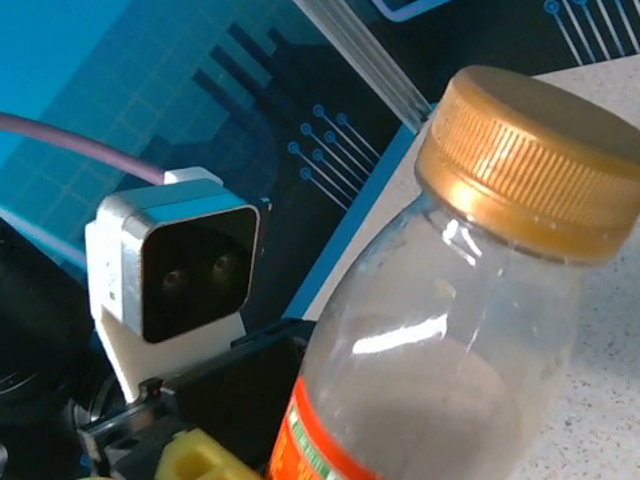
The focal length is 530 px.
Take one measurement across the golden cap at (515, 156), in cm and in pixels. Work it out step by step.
Real span ~ 3.6 cm
Endpoints: (434, 119), (639, 213)
Span in pixels = sqrt((639 - 434)**2 + (213 - 119)**2) = 226 px
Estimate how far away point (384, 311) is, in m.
0.102
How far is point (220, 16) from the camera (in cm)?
71.5
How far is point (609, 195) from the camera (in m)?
0.075
